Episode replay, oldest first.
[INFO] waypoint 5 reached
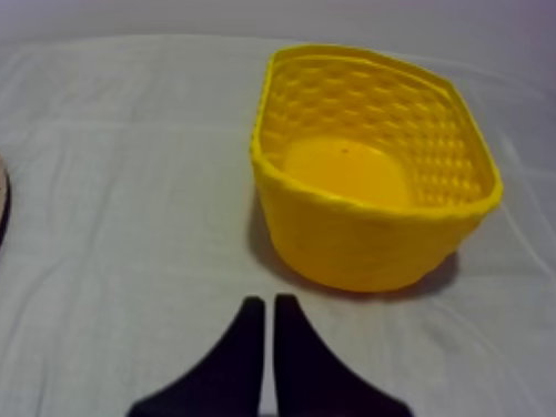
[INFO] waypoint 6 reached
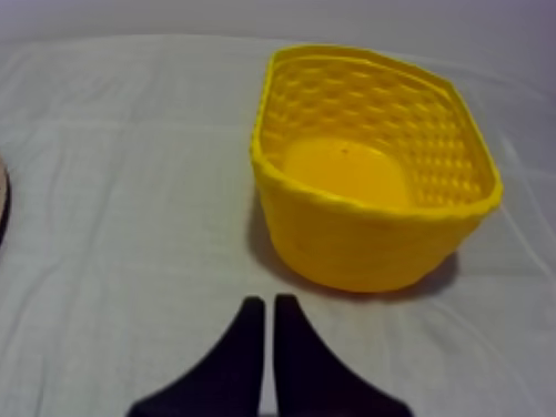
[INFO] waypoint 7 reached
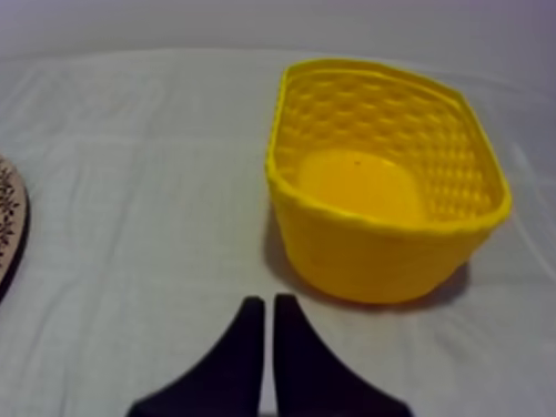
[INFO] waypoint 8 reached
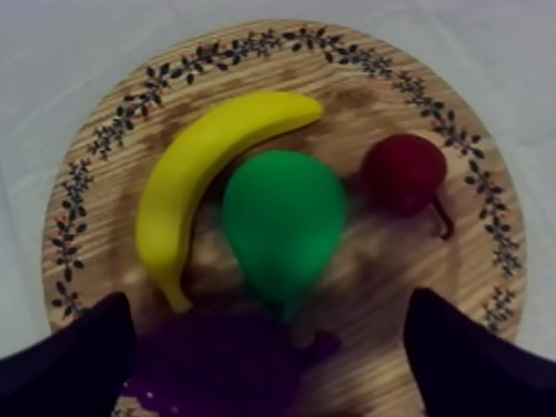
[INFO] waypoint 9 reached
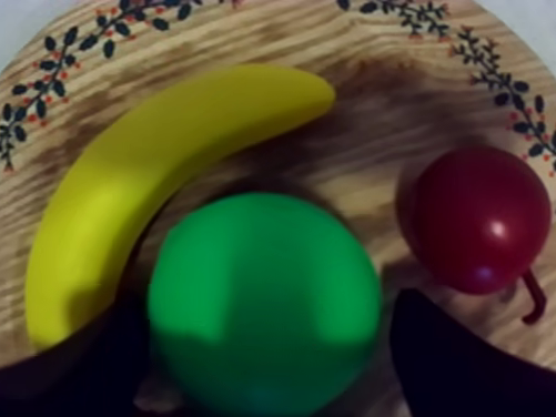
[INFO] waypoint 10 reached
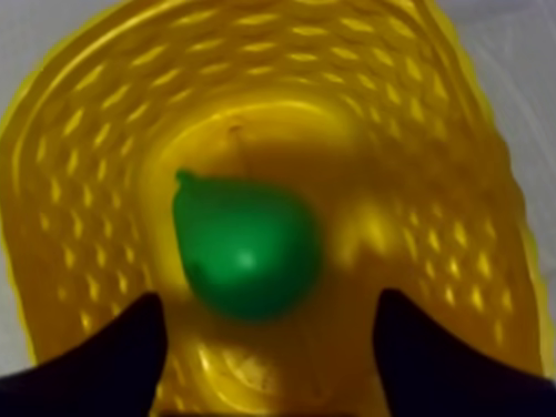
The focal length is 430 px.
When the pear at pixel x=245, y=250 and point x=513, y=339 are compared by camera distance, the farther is the pear at pixel x=245, y=250.
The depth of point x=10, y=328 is 232mm.
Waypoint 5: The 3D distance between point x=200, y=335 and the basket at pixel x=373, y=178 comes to 232mm.
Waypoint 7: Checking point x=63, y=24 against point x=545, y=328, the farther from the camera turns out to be point x=63, y=24.
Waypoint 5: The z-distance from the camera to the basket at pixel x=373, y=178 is 416mm.
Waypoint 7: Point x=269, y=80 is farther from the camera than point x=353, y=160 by 115mm.
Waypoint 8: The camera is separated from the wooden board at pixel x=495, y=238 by 244mm.
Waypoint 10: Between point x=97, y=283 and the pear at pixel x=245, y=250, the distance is 70mm.
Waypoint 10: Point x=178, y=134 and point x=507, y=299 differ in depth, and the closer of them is point x=507, y=299.
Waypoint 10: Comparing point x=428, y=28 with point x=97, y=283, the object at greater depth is point x=97, y=283.
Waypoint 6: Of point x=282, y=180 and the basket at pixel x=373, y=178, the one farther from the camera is the basket at pixel x=373, y=178.
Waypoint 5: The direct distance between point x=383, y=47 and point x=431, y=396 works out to 527mm.
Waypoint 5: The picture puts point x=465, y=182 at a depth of 329mm.
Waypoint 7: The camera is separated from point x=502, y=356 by 298mm.
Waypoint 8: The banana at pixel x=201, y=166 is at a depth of 229mm.
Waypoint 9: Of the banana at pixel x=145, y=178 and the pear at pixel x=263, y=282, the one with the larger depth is the banana.
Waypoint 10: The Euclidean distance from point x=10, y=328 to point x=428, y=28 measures 285mm.
